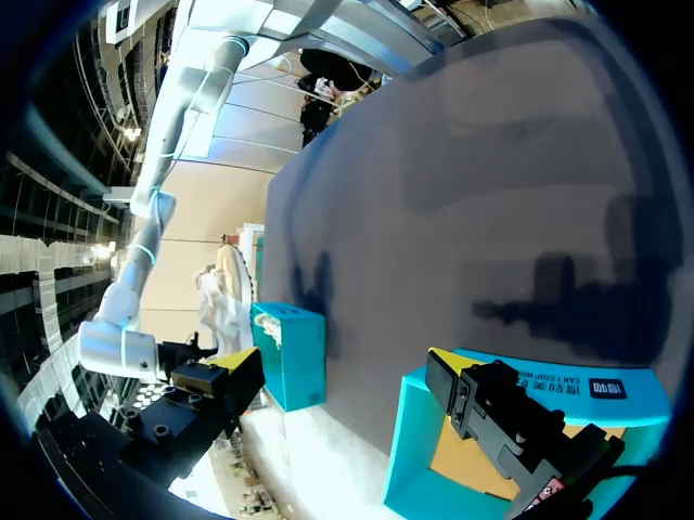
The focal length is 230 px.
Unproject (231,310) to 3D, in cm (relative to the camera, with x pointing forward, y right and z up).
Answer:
(44.9, -24.7, -9.8)

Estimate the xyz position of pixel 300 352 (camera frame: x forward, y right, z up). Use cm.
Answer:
(60.7, -12.5, -24.6)

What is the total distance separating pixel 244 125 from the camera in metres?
2.05

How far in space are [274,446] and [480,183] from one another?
5.67 metres

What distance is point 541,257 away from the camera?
230mm

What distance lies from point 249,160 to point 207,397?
8.409 ft

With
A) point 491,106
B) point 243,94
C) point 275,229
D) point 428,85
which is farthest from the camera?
point 243,94

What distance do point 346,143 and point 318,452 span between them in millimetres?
3309

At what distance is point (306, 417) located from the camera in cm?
250.9

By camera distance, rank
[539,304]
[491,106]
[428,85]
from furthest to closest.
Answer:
[428,85] → [491,106] → [539,304]

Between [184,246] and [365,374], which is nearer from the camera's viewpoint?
[365,374]

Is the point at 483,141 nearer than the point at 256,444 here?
Yes

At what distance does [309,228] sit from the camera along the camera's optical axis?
0.77m

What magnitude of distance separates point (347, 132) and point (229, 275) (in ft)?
1.70

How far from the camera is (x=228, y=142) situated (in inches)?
76.06

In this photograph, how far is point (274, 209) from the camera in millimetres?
1072

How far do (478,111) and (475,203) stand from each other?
18.2 cm

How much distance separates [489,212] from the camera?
0.978 feet

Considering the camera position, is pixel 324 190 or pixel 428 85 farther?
pixel 324 190

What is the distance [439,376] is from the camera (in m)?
0.09

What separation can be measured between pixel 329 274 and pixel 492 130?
21.29 inches

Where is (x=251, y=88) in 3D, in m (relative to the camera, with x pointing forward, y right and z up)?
(1.963, -1.128, 2.125)

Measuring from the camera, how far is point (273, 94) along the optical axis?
216.0cm
